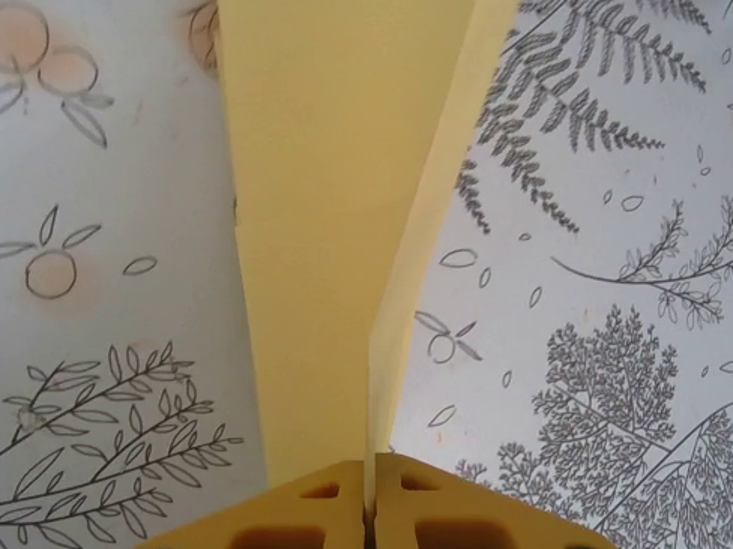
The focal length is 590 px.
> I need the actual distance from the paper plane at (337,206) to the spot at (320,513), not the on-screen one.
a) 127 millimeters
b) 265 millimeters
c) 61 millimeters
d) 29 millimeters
c) 61 millimeters
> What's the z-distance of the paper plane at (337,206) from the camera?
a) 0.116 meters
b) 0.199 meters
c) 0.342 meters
a) 0.116 meters
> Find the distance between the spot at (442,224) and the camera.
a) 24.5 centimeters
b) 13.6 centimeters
b) 13.6 centimeters
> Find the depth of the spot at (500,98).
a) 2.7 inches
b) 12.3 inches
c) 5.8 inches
c) 5.8 inches
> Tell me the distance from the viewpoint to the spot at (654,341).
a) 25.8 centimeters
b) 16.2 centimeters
b) 16.2 centimeters
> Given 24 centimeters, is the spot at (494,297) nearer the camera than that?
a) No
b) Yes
b) Yes
